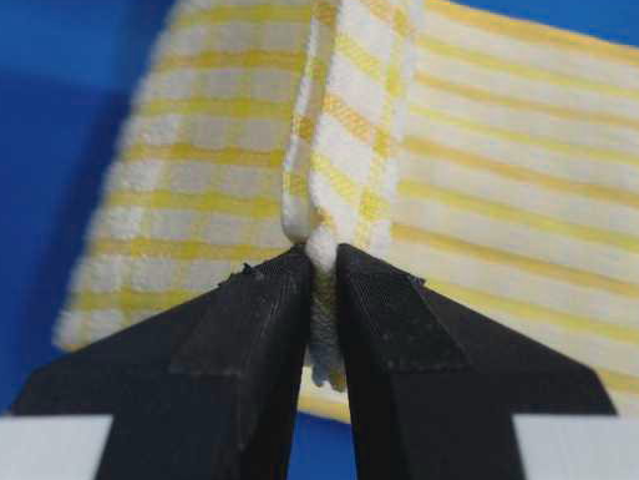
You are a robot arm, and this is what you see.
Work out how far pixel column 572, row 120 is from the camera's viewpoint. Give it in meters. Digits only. 0.247
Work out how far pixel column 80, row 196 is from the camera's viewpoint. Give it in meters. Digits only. 0.233
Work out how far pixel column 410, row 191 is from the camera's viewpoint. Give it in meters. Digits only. 0.235
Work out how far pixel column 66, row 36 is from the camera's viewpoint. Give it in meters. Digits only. 0.247
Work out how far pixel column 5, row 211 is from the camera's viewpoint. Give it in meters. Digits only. 0.229
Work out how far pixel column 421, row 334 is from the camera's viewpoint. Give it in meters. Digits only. 0.096
